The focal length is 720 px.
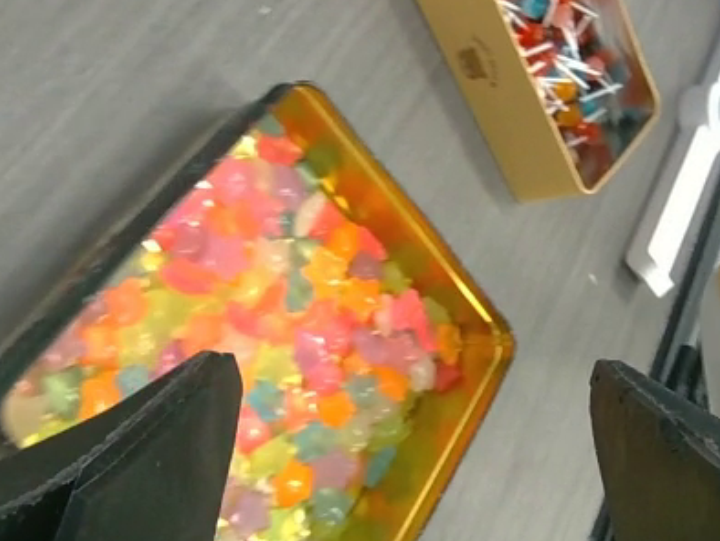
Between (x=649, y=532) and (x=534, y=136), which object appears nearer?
(x=649, y=532)

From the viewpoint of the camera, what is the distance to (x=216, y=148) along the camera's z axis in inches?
10.72

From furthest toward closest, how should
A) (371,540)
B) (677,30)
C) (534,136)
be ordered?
(677,30), (534,136), (371,540)

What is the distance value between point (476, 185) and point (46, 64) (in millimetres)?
232

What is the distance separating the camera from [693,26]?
0.597m

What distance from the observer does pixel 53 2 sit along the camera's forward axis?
0.281m

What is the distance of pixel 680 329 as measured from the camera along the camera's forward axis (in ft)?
1.829

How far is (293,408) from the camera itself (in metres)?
0.322

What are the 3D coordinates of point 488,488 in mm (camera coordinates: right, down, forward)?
(75, 127, 410)

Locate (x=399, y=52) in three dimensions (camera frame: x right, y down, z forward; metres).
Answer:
(0.022, -0.117, 0.386)

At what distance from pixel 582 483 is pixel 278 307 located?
0.870 ft

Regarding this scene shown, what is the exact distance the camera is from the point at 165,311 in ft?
0.940

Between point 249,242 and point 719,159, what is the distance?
0.491m

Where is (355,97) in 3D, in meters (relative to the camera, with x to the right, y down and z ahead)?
(-0.002, -0.087, 0.366)

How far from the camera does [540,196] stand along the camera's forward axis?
1.387 feet

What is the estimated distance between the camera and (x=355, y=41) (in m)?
0.368

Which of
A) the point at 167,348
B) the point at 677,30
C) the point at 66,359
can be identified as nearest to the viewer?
the point at 66,359

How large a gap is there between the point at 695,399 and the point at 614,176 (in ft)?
0.636

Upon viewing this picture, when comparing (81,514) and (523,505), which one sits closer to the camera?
(81,514)

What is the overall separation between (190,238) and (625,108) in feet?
1.029

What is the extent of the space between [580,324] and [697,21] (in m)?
0.322

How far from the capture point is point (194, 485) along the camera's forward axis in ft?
0.397
